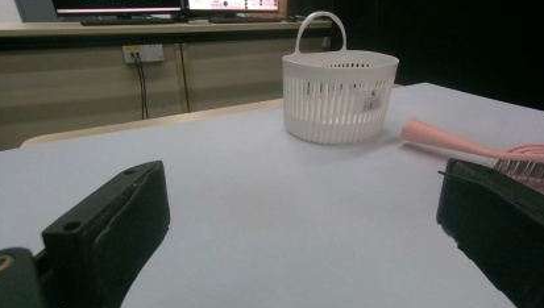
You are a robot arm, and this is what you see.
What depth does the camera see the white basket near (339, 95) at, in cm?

33.5cm

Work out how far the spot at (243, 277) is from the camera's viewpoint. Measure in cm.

19.4cm

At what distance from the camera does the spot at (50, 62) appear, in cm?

115.9cm

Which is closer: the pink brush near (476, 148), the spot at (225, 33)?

the pink brush near (476, 148)

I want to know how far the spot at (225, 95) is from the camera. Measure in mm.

1598mm

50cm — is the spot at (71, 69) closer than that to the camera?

no

